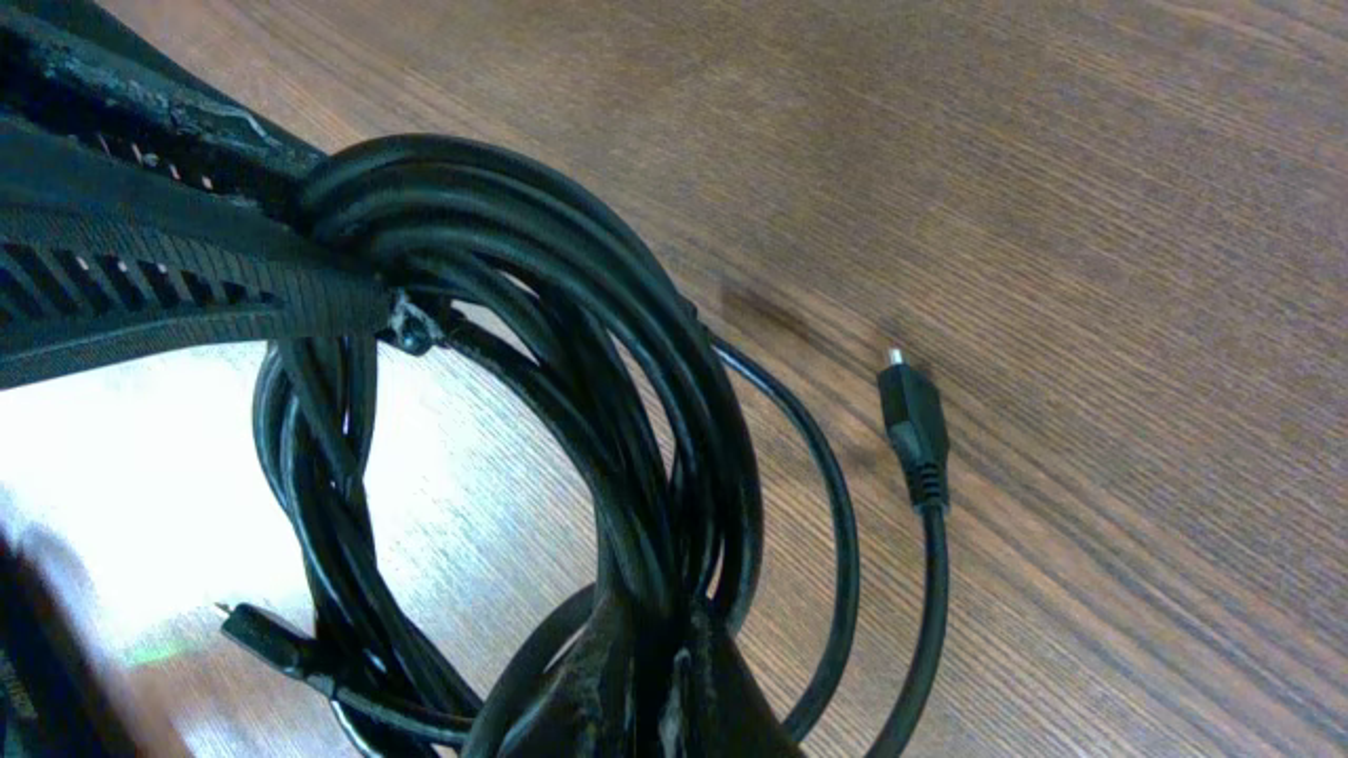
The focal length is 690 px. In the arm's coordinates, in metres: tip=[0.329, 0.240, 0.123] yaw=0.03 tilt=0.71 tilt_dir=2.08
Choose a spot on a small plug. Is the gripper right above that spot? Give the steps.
Small plug: pixel (910, 399)
Where the gripper would land: (666, 628)
Error right in the image ≈ 0.029 m
Error up in the image ≈ 0.048 m
Image right, in the arm's axes = (cos(yaw), sin(yaw)) = (cos(0.03), sin(0.03)) = (1.000, 0.030)
Image up, in the arm's axes = (-sin(yaw), cos(yaw)) = (-0.030, 1.000)
Move = error right × image right + error up × image up = 0.029 × (1.000, 0.030) + 0.048 × (-0.030, 1.000) = (0.028, 0.049) m
New position = tip + move = (0.329, 0.240) + (0.028, 0.049) = (0.357, 0.289) m
Length of the move = √(0.028² + 0.049²) = 0.056 m
Lined up (within 0.02 m)? 0.056 ≥ 0.02, so no
